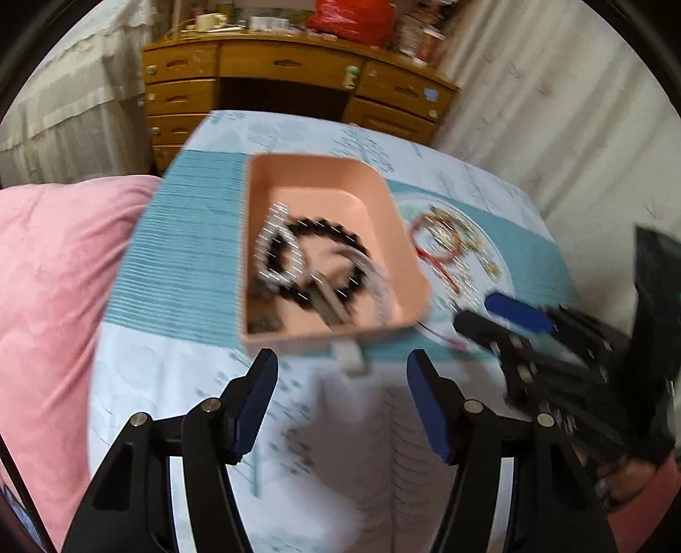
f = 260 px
the spot at column 440, row 443 camera depth - 6.9 cm.
the spot at column 371, row 199 vs the spot at column 451, row 414 nearer - The spot at column 451, row 414.
spatial distance the spot at column 287, row 340 to the spot at column 474, row 290 - 21.4 cm.
the spot at column 474, row 290 camera range - 26.1 cm.
the spot at column 451, row 414 → the spot at column 508, row 280 length - 28.9 cm.
closer: the spot at column 287, row 340 or the spot at column 508, row 280 - The spot at column 287, row 340.
